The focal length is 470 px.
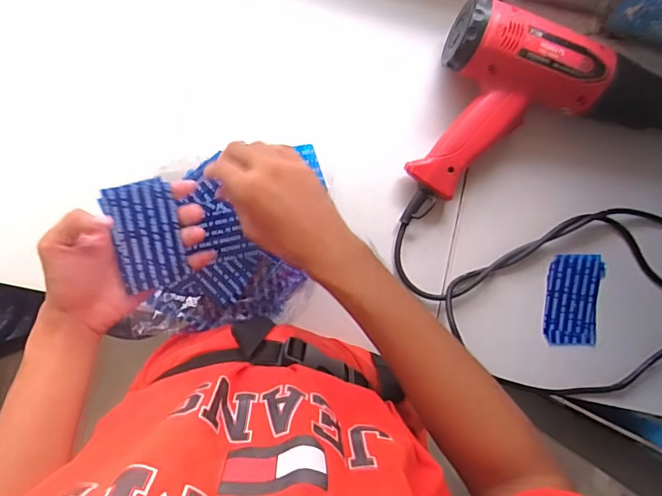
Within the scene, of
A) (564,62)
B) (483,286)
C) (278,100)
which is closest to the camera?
(564,62)

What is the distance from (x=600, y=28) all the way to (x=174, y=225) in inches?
20.48

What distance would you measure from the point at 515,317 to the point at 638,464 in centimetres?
21.9

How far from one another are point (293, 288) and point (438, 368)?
0.190 m

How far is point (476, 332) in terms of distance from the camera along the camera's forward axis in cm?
53.2

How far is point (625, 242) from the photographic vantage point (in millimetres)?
569

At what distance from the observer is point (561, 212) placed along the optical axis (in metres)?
0.537

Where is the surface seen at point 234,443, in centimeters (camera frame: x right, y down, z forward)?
(-5.8, 11.8, 28.2)

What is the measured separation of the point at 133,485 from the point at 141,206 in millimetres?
253

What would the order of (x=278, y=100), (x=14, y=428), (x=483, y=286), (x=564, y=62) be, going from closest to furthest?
(x=14, y=428) → (x=564, y=62) → (x=483, y=286) → (x=278, y=100)

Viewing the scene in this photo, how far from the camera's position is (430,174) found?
50.5cm

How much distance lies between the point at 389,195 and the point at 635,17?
319mm

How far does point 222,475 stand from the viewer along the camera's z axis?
25.2cm

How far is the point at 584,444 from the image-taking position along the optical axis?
64.9cm

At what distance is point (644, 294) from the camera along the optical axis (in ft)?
1.861

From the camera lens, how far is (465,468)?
1.188ft

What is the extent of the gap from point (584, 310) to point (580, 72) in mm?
255

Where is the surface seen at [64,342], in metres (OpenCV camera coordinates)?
(-0.226, 0.080, 0.385)

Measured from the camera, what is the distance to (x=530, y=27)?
0.468 m

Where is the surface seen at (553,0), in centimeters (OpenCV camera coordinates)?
(24.9, -28.0, 55.8)

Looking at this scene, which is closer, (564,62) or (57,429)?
(57,429)

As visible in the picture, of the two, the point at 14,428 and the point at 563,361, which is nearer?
the point at 14,428
